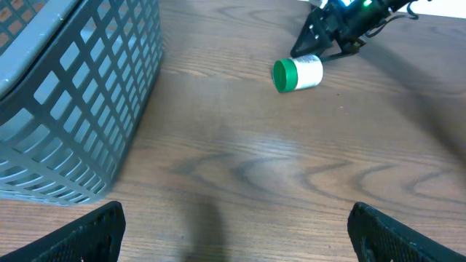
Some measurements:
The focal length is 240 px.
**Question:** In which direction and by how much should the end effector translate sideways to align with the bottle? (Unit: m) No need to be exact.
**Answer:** My estimate is 0.12 m to the right.

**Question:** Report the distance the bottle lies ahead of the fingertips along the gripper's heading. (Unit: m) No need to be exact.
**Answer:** Still 0.39 m.

